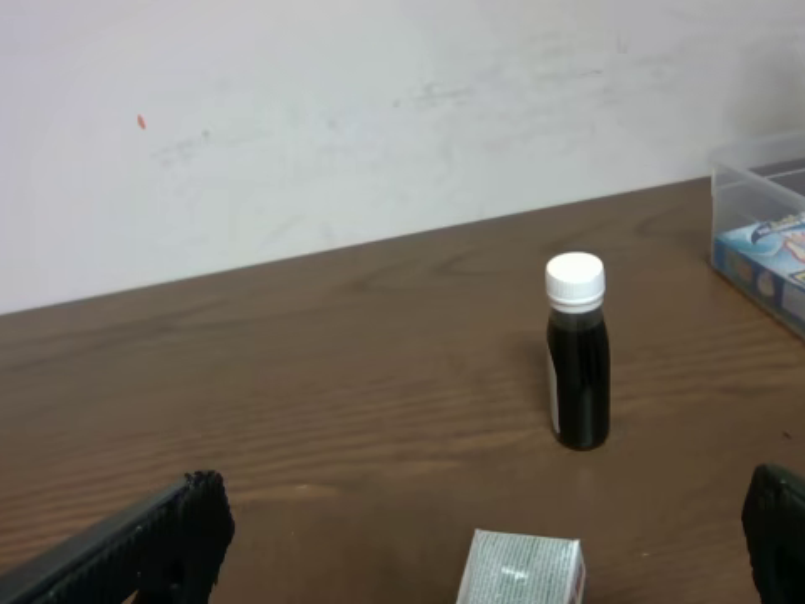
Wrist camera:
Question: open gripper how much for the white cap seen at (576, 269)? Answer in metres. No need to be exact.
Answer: Close to 0.03 m.

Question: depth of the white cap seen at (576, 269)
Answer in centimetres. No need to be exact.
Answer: Somewhere near 28 cm.

